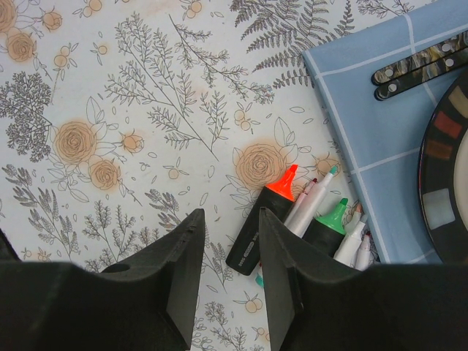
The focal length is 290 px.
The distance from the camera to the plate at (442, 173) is 21.3 centimeters.
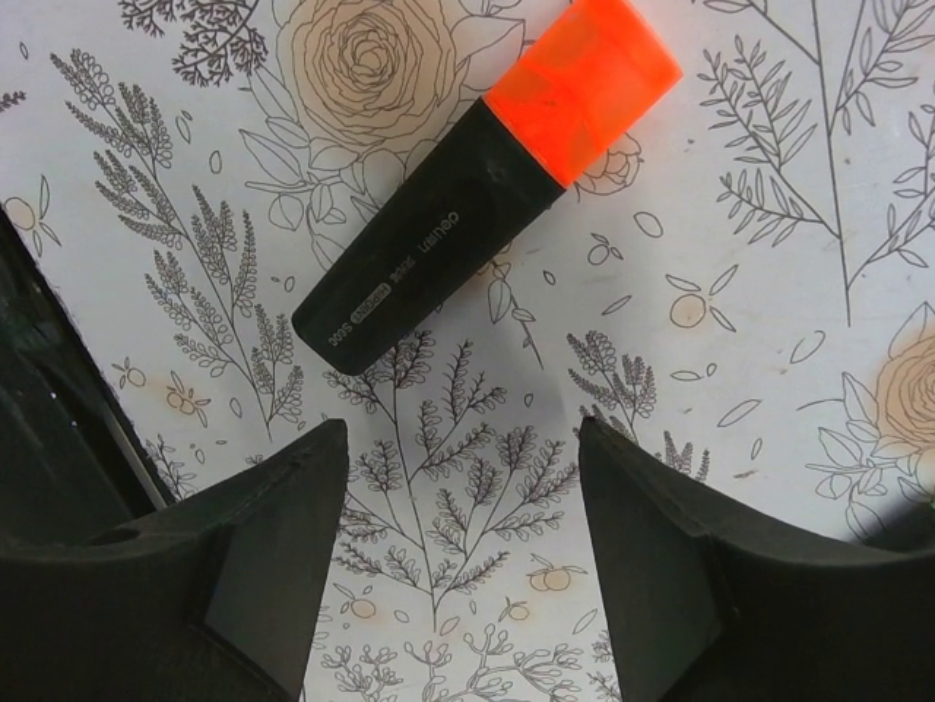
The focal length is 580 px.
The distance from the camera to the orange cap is 11.4 centimeters.
